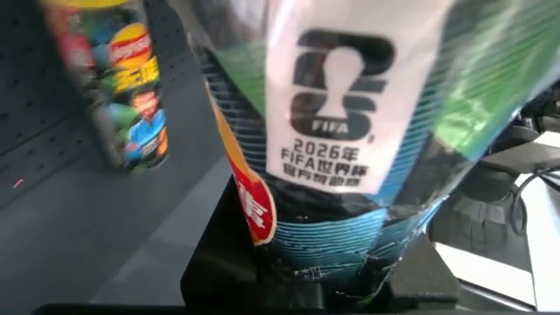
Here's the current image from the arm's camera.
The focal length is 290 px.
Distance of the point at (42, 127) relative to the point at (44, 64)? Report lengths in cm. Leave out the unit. 6.4
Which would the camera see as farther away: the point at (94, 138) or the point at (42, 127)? point at (94, 138)
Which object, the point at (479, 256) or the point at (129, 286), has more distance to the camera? point at (479, 256)
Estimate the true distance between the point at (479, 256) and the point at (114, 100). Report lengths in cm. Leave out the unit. 50.9
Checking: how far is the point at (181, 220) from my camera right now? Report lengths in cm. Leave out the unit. 31.8
